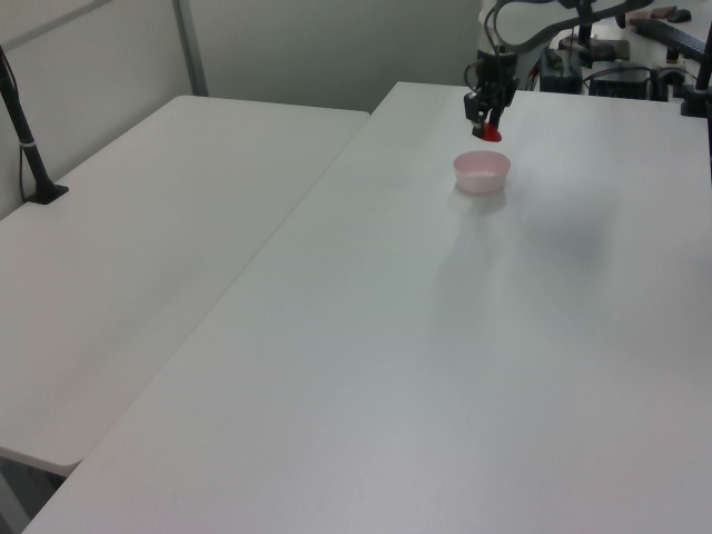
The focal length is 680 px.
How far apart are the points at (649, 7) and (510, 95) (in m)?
0.39
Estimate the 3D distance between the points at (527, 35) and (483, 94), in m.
0.22
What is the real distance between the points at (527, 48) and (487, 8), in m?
0.15
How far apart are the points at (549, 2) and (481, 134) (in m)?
0.35
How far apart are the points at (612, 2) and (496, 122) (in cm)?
41.1
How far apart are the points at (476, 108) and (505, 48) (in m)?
0.12
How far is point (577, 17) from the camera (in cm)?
102.0
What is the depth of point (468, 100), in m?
1.29
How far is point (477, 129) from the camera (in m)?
1.34
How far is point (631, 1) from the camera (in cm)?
97.1
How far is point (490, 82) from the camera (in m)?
1.28
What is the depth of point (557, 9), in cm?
102.9
